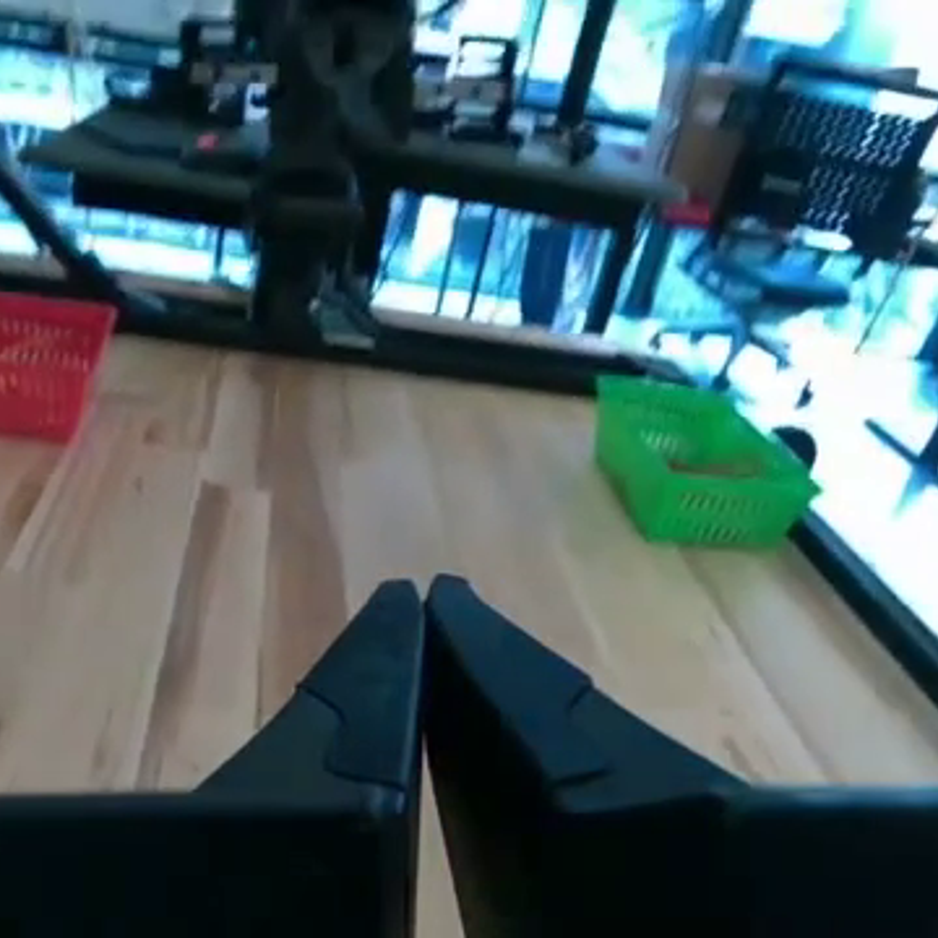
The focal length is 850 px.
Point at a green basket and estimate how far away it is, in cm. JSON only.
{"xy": [673, 426], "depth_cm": 66.2}
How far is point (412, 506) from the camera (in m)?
0.545
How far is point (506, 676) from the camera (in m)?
0.076
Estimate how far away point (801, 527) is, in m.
0.576
